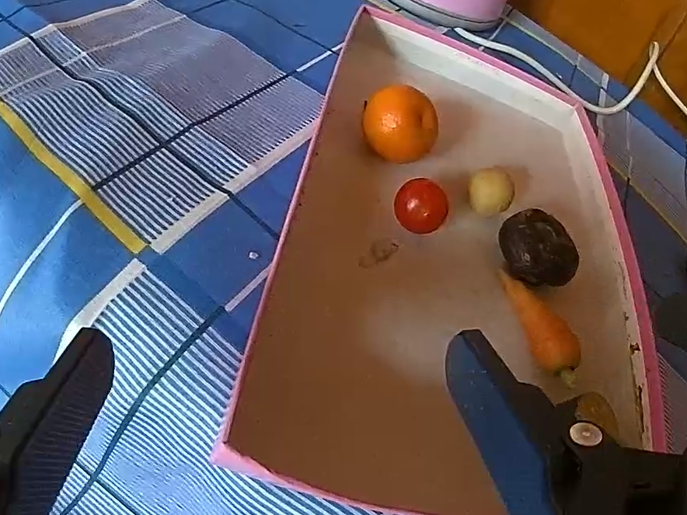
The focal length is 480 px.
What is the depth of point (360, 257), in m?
0.204
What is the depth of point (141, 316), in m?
0.170
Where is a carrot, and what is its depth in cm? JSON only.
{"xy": [542, 331], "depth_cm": 18.0}
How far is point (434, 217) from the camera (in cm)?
20.7
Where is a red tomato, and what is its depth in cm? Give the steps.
Position in the image: (422, 204)
Edge pixels: (421, 178), (421, 234)
Size in the image = 234 - 178 = 56 px
Real size: about 2.6 cm
Depth = focal length * real size / size in the image = 480 * 2.6 / 56 = 22.3 cm
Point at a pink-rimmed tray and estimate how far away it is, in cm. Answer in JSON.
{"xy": [343, 396], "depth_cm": 16.2}
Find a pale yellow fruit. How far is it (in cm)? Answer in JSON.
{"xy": [490, 190], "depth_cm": 22.7}
